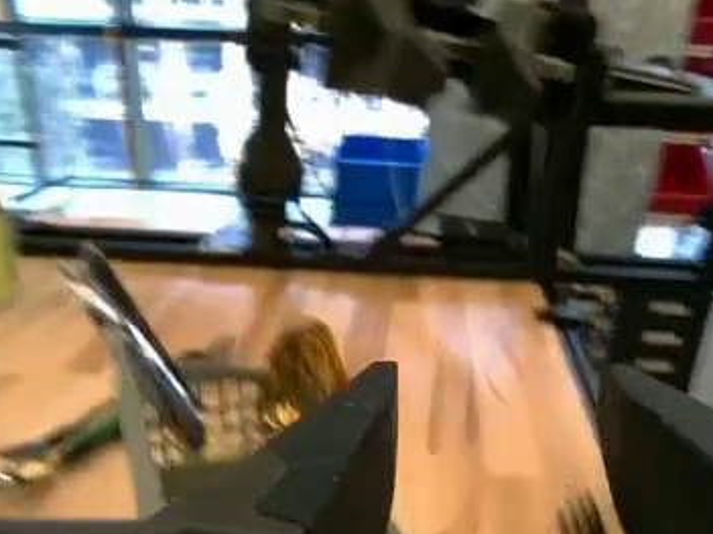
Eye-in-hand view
1. What's nearer the camera in this picture, pixel x=441, y=352 or pixel x=76, y=3?
pixel x=441, y=352
2. is the camera less than 6 meters away from pixel x=17, y=90
yes
3. checking depth order, pixel x=11, y=51 or pixel x=360, y=461 nearer the camera?
pixel x=360, y=461
4. Given 7 meters, is pixel x=193, y=41 nearer the camera than that?
yes
